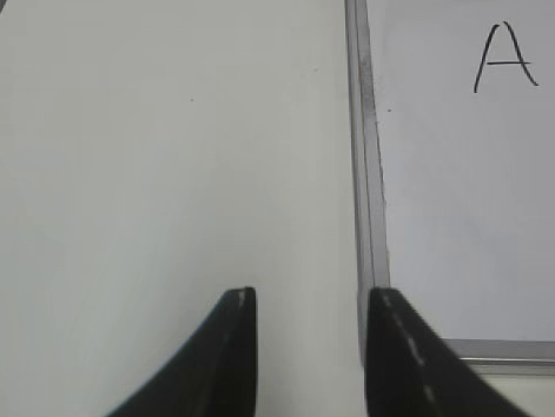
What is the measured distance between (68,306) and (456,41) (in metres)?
0.380

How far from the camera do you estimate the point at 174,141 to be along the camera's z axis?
455mm

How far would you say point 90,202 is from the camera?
424mm

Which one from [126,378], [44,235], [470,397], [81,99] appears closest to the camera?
[470,397]

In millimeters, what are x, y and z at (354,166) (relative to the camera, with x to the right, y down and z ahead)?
(58, -31, 433)

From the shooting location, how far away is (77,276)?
390mm

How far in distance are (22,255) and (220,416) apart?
35.5 cm

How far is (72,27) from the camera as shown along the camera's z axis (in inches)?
21.17

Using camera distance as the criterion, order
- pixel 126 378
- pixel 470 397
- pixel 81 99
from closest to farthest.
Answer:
pixel 470 397 → pixel 126 378 → pixel 81 99

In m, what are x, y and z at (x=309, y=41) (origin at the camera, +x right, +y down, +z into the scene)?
(0.029, -0.151, 0.516)

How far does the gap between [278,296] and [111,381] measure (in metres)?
0.111

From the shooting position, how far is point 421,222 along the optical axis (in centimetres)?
40.0

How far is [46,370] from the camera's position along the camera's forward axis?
355mm

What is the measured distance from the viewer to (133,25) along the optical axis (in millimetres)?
537

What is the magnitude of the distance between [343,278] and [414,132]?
138 mm

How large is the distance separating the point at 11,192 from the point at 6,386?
0.145 metres

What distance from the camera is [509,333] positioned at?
353mm

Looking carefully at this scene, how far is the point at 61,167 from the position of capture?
0.443 metres

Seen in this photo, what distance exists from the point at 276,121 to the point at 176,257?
0.459 ft

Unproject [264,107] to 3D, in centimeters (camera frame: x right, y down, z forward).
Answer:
(-1.1, -8.3, 47.3)

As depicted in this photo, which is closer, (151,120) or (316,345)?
(316,345)

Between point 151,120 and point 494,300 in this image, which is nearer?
point 494,300

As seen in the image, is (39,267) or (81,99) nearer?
(39,267)
